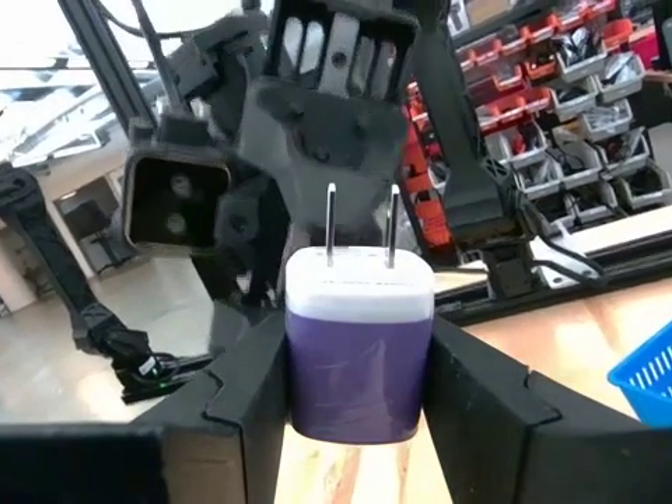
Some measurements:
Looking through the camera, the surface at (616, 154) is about 195.4 cm away.
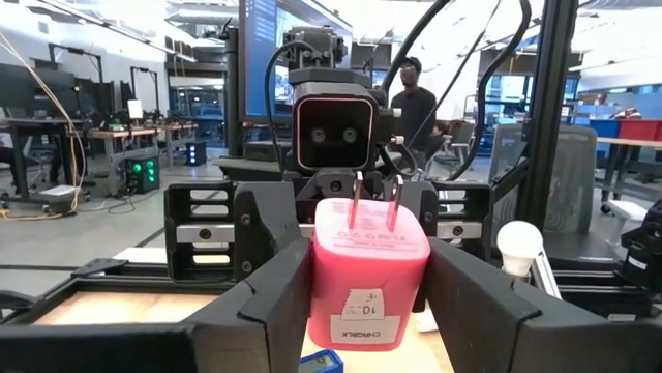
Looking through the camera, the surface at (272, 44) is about 97.2 cm away.
